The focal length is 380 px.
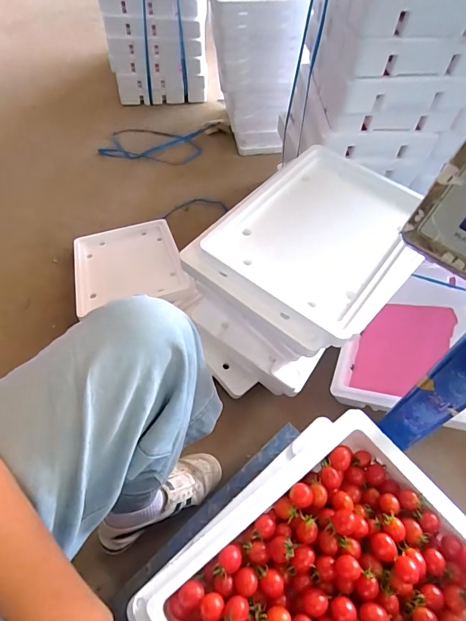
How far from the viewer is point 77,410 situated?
347 millimetres

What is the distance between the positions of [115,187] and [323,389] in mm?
941

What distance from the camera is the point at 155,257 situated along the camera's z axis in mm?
998

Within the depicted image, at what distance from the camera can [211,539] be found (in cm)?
41.6

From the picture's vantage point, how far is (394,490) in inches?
18.43

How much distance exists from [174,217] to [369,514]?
3.198 feet

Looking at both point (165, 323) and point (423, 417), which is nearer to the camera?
point (165, 323)

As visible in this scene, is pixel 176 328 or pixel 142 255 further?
pixel 142 255

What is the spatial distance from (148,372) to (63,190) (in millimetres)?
1080

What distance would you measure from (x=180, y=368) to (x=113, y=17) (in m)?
1.338

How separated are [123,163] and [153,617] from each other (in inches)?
49.87

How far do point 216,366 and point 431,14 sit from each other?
2.435 ft

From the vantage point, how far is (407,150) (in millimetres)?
832

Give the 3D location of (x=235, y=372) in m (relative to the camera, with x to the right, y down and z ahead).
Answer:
(0.005, 0.136, 0.829)

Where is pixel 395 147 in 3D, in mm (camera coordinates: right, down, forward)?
(359, -359, 832)

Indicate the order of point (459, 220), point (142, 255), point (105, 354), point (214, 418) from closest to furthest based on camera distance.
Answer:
point (459, 220) < point (105, 354) < point (214, 418) < point (142, 255)

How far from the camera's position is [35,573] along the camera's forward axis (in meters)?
0.289

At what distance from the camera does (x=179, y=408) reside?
1.334 feet

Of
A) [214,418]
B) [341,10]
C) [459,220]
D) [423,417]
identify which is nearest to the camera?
[459,220]

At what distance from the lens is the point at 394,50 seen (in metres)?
0.654

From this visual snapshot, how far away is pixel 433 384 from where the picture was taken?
467mm

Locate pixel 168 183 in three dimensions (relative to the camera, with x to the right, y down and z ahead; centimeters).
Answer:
(-22.0, -43.2, 128.2)

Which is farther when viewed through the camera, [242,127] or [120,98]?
[120,98]
